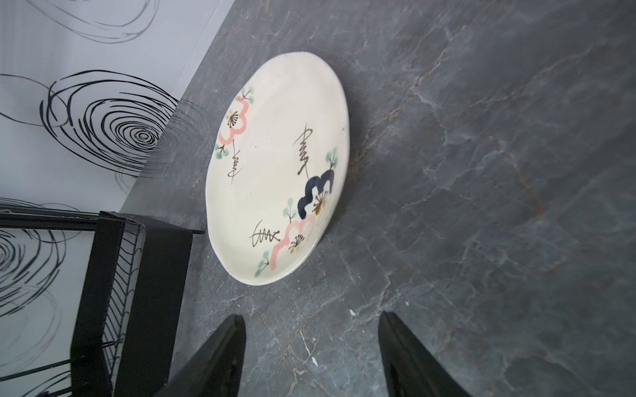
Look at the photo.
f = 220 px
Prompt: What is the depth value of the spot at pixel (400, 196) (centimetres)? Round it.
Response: 14

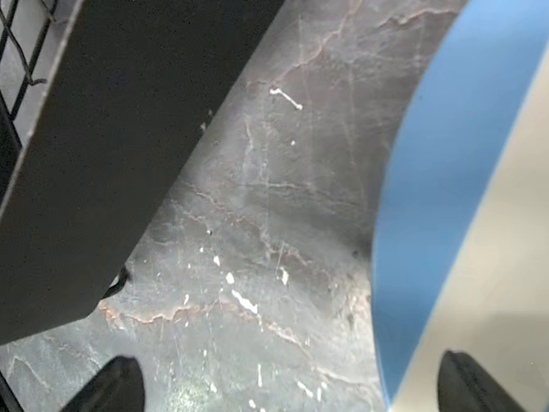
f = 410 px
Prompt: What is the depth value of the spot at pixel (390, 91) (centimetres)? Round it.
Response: 11

